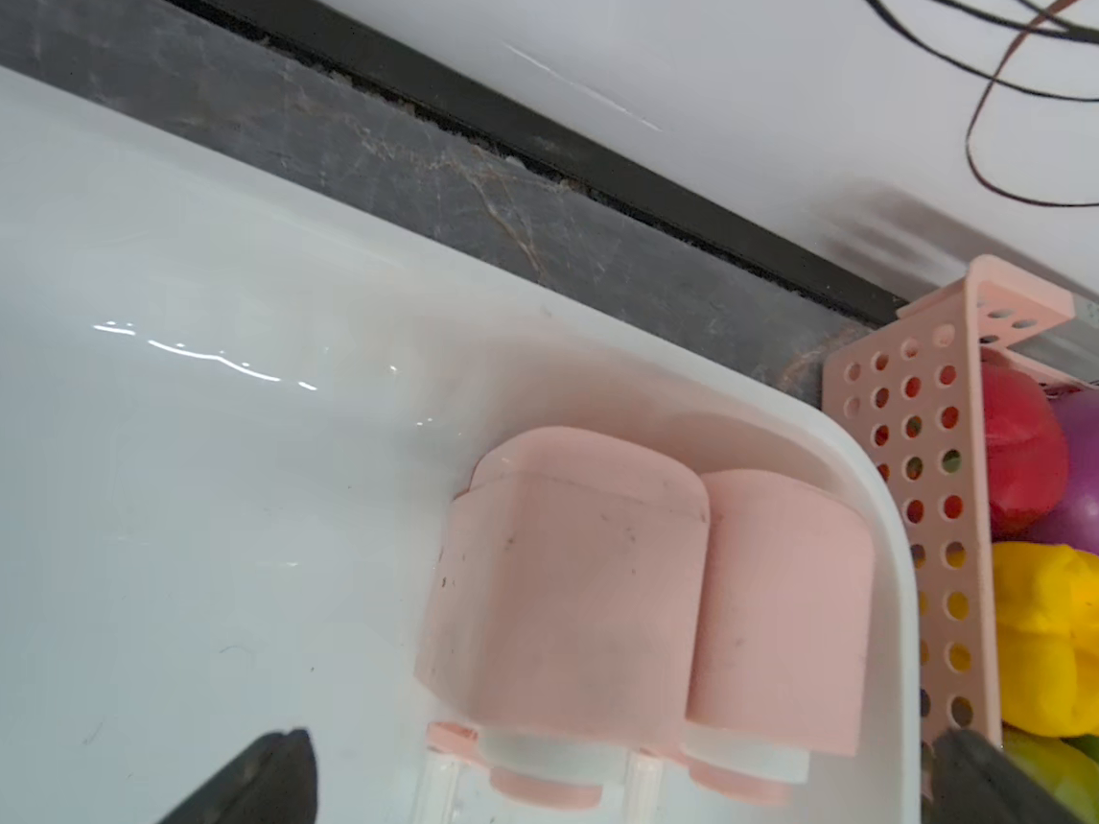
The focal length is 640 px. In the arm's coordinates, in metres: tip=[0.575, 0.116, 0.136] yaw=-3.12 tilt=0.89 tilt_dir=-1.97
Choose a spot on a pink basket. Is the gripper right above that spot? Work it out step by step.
Pink basket: pixel (945, 521)
Where the gripper would land: (530, 725)
Offset right in the picture ≈ 0.147 m
Offset up in the picture ≈ 0.051 m
Picture right, in the arm's axes = (cos(yaw), sin(yaw)) = (cos(-3.12), sin(-3.12)) = (-1.000, -0.022)
Picture up, in the arm's axes = (-sin(yaw), cos(yaw)) = (0.022, -1.000)
Move = offset right × picture right + offset up × picture up = 0.147 × (-1.000, -0.022) + 0.051 × (0.022, -1.000) = (-0.146, -0.054) m
Goal = tip + move = (0.575, 0.116) + (-0.146, -0.054) = (0.429, 0.062) m
Length of the move = √((-0.146)² + (-0.054)²) = 0.156 m
Lined up (within 0.02 m)? 0.156 ≥ 0.02, so no
